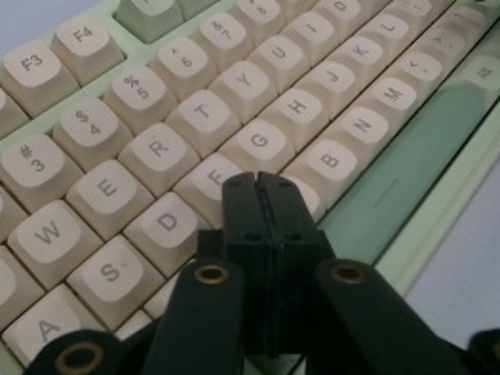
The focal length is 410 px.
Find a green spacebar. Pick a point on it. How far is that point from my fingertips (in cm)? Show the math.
Where the fingertips would meet: at (248, 212), depth ≈ 11.4 cm
Green spacebar: at (365, 219), depth ≈ 11.5 cm
Ahead = object depth - fingertip depth = 11.5 - 11.4 = 0.1 cm
Right of the fingertips ≈ 3.3 cm
Down from the fingertips ≈ 0.2 cm
Distance = √(ahead² + right² + down²) = √(0.1² + 3.3² + 0.2²) = 3.3 cm
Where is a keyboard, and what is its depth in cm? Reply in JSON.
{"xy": [320, 69], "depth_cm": 14.2}
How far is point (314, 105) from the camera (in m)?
0.13
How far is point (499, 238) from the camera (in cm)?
14.5
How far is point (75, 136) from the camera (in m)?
0.12
